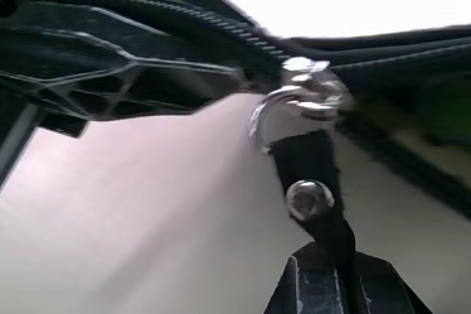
Q1. How much does the zipper pull strap measure along its longest side? I need it in millimeters.
A1. ~20 mm

Q2. Depth to the zipper pull strap, please. I need it in millimeters.
A2. ~80 mm

